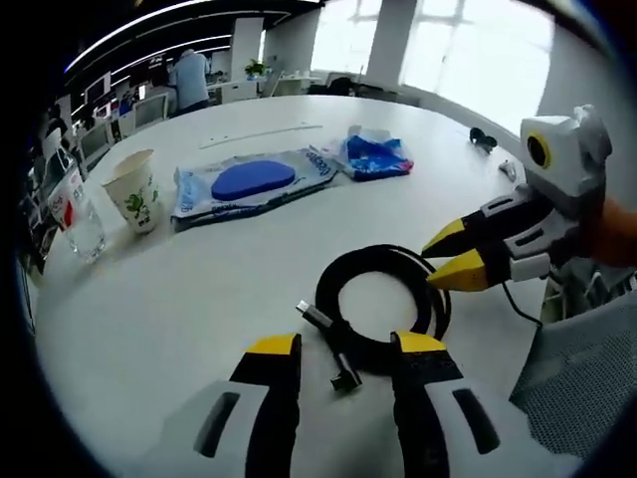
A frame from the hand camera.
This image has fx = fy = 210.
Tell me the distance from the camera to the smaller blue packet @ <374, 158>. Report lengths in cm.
32.3 cm.
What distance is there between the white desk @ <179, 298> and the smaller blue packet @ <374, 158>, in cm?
32.6 cm or so.
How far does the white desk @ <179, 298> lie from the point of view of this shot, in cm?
Roughly 13.3 cm from the viewpoint.
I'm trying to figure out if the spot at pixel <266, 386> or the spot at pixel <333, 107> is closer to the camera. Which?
The spot at pixel <266, 386> is in front.
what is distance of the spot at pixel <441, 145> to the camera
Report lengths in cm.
I'd say 54.2 cm.
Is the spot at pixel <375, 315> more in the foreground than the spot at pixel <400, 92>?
yes
